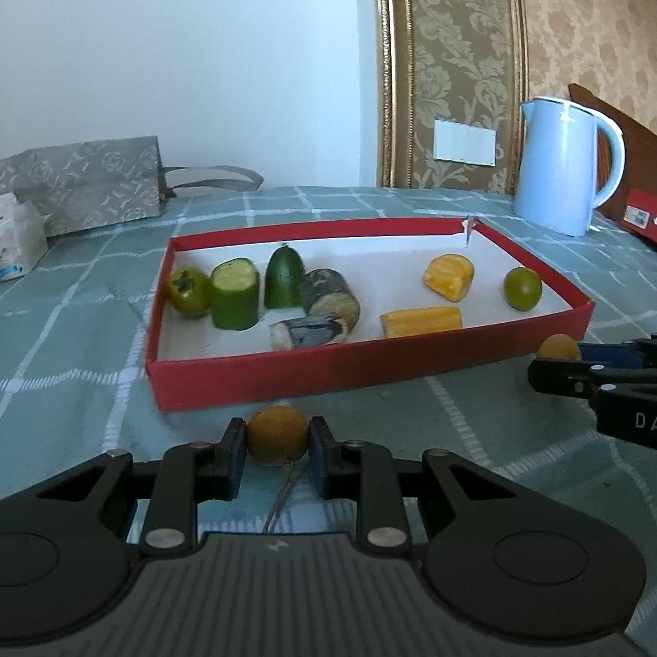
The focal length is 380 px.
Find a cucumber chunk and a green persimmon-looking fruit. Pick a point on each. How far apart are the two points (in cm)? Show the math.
Cucumber chunk: at (235, 300), depth ≈ 23.9 cm
Green persimmon-looking fruit: at (190, 298), depth ≈ 24.9 cm
Offset in the image plane ≈ 3.2 cm
Depth offset = 24.9 − 23.9 = 1.0 cm
Distance = √(offset in the image plane² + depth offset²) = √(3.2² + 1.0²) = 3.4 cm
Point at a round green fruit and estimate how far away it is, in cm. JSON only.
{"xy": [522, 288], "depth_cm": 25.6}
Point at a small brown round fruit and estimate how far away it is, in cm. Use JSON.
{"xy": [277, 435], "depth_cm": 13.7}
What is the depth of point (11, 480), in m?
0.148
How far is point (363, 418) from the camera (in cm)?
18.7
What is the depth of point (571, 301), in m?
0.242
